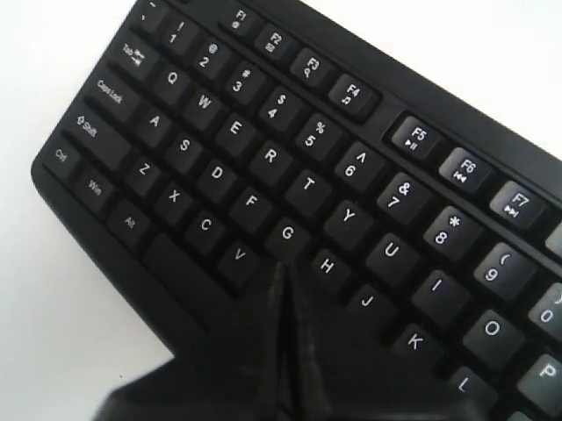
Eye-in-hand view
The estimated depth of point x=262, y=350 from the camera is 7 cm.
Along the camera's viewing axis, point x=473, y=398 is 14 cm out.
From the lens, point x=126, y=16 is about 21 cm away.
Point x=238, y=342 has a depth from the camera of 7 cm.
